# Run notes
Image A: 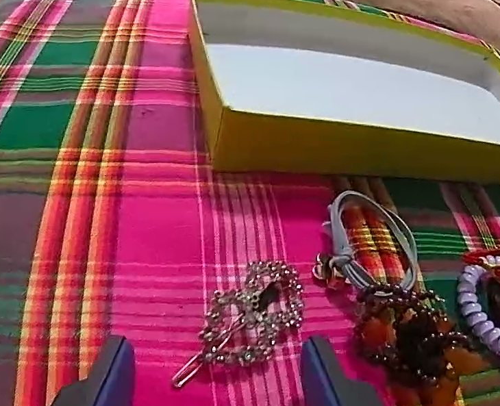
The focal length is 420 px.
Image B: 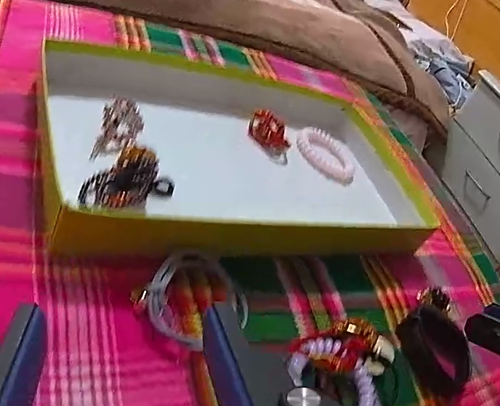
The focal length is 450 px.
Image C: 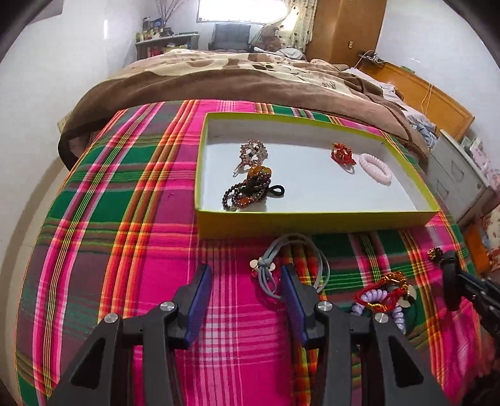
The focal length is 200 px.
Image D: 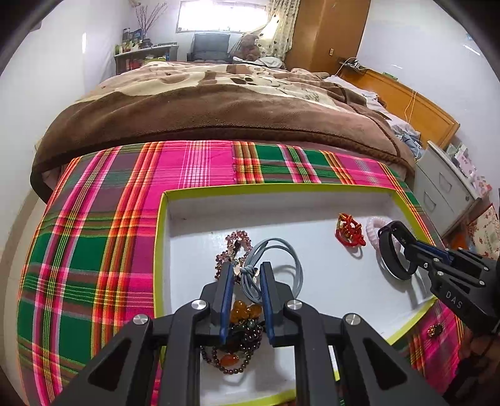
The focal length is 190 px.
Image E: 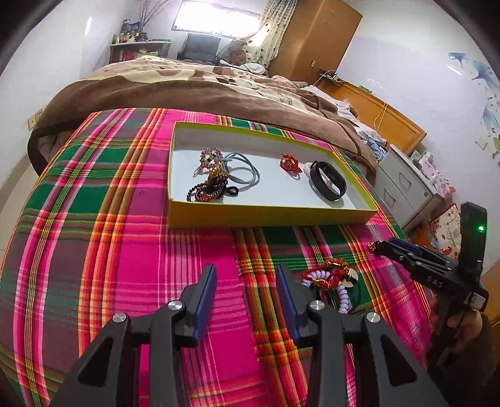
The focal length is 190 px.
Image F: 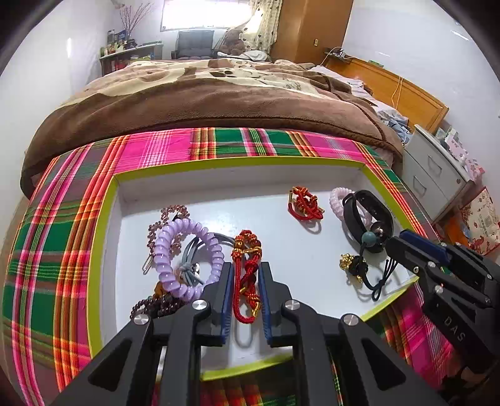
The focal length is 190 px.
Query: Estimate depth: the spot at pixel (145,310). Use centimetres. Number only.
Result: 9.8
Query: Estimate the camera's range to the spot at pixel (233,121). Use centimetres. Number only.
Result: 50.1
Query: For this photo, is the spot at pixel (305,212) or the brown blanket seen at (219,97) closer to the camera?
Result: spot at pixel (305,212)
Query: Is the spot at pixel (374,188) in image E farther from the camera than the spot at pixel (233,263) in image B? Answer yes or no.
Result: Yes
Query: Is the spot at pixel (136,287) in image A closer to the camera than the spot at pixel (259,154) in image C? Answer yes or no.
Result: Yes
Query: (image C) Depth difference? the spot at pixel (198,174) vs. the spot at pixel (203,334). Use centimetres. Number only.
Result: 4.7
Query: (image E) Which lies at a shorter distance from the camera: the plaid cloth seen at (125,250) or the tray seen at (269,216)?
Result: plaid cloth
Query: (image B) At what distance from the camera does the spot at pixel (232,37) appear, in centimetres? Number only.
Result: 75.2
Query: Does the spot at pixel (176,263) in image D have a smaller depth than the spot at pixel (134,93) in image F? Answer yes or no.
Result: Yes
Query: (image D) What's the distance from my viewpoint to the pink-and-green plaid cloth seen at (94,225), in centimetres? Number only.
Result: 14.3
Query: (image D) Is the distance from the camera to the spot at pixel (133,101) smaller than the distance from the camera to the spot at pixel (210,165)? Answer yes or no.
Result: No
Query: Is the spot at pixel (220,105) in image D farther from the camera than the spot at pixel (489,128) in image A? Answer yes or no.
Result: Yes
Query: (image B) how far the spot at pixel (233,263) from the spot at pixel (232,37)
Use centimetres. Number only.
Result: 60.7
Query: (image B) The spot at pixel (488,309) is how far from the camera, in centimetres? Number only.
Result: 28.4
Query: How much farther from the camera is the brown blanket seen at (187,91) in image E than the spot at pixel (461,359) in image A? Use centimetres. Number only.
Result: 45.1
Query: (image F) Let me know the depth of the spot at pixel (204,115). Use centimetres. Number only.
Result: 47.8
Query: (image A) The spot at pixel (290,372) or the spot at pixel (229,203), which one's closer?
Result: spot at pixel (290,372)
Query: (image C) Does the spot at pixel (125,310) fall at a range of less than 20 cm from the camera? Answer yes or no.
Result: Yes
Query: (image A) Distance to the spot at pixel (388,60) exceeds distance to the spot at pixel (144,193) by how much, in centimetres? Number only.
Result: 14.8
